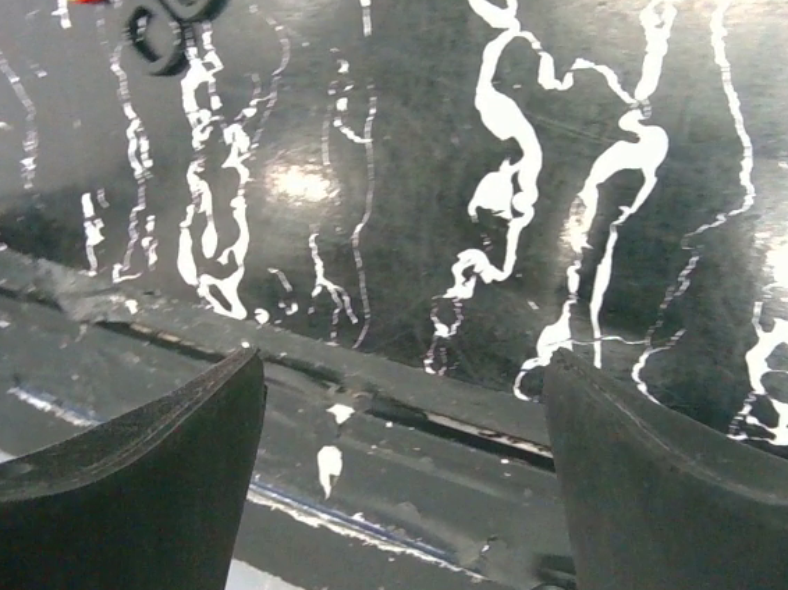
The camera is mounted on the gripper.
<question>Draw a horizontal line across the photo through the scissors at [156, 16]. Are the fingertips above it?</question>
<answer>Nope.</answer>
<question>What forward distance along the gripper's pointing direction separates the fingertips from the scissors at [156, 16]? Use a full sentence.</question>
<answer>The forward distance from the fingertips along the gripper's axis to the scissors at [156, 16] is 17.3 centimeters.</answer>
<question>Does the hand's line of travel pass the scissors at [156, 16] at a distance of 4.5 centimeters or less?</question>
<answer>nope</answer>
